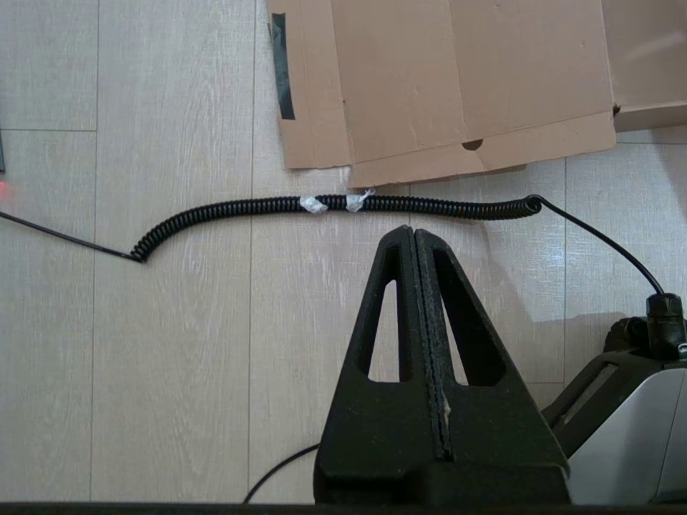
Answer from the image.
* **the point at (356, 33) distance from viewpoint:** 59.5 cm.
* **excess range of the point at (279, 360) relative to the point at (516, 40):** 10.0 cm.
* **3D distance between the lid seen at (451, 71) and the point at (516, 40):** 7.8 cm.
